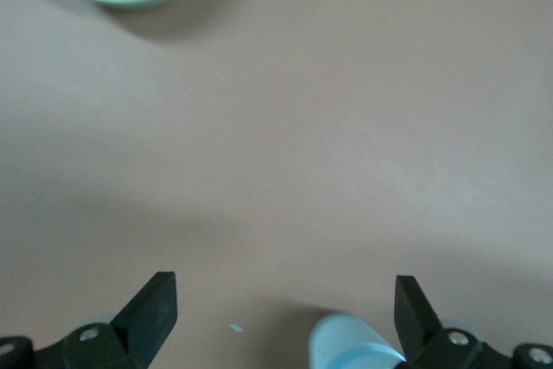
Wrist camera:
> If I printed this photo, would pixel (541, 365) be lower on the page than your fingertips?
Yes.
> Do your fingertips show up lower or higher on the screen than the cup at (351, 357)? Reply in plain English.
In the image, the fingertips appear higher than the cup at (351, 357).
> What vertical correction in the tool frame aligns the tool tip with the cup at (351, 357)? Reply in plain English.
From the hand camera's perspective, the cup at (351, 357) is offset from the gripper centerline by 86 mm down.
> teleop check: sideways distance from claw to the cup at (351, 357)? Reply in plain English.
Laterally, the cup at (351, 357) lies away from the gripper tips by 39 mm right.
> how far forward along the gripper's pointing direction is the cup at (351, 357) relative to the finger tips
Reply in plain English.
The forward offset of the cup at (351, 357) from the gripper's fingertips along the gripper's axis is 85 mm.
